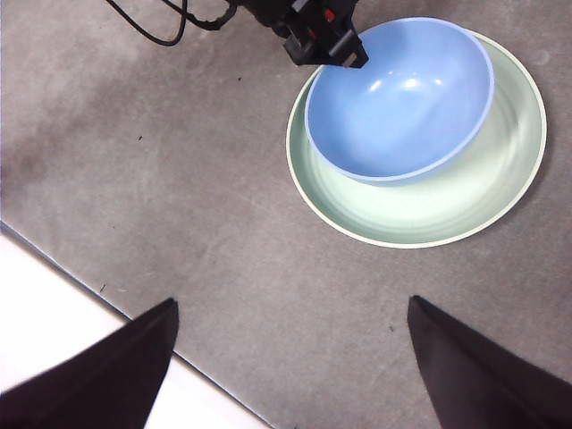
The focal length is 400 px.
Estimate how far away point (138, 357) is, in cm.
9.6
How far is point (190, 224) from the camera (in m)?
0.379
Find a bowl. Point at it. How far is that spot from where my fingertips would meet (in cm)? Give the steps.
Where the fingertips would meet: at (296, 309), depth ≈ 12.3 cm
Bowl: at (402, 98), depth ≈ 35.7 cm
Forward = object depth − fingertip depth = 35.7 − 12.3 = 23.4 cm
Right of the fingertips ≈ 9.6 cm
Down from the fingertips ≈ -13.1 cm
Total distance = √(forward² + right² + down²) = √(23.4² + 9.6² + (-13.1)²) = 28.5 cm
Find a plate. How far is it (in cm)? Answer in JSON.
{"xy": [501, 179], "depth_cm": 31.3}
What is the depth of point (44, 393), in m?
0.073
